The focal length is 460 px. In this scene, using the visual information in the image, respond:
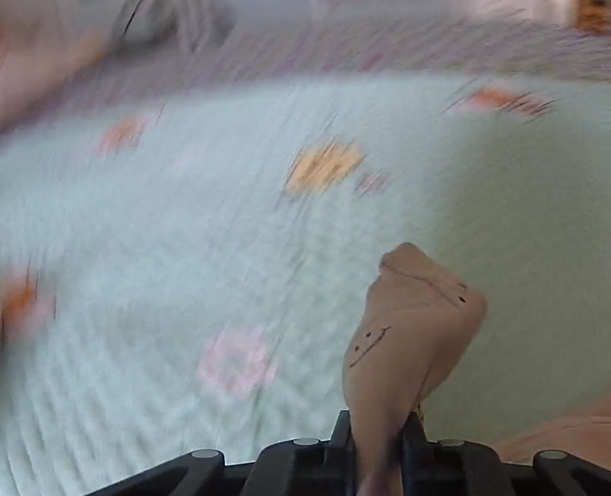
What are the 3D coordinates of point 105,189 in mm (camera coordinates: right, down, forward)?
(-247, -77, 531)

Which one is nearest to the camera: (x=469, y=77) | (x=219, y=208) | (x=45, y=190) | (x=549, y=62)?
(x=219, y=208)

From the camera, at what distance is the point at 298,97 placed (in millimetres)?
680

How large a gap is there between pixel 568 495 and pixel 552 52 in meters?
1.081

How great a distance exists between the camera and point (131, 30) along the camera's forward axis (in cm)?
212.6

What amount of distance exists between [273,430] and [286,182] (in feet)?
0.902

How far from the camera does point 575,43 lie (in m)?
0.971

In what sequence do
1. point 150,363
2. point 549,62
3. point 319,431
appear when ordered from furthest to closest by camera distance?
point 549,62, point 150,363, point 319,431

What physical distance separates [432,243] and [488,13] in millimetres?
2125

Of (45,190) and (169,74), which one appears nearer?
(45,190)

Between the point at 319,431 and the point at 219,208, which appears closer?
the point at 319,431

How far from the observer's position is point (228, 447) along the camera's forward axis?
22.5 centimetres

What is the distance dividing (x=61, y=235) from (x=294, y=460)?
45.5 centimetres

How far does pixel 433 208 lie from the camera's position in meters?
0.380

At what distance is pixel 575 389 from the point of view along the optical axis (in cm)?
21.4

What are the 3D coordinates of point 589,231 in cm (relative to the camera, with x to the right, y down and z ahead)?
(22.9, -2.0, 32.7)

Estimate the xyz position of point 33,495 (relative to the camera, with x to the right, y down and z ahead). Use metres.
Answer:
(-0.170, 0.136, 0.211)

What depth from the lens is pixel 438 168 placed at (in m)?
0.439

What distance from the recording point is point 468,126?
0.519 m

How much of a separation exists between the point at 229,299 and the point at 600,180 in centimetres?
36.6

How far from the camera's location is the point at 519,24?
120.3 cm

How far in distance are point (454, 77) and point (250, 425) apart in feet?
2.172

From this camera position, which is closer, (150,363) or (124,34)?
(150,363)
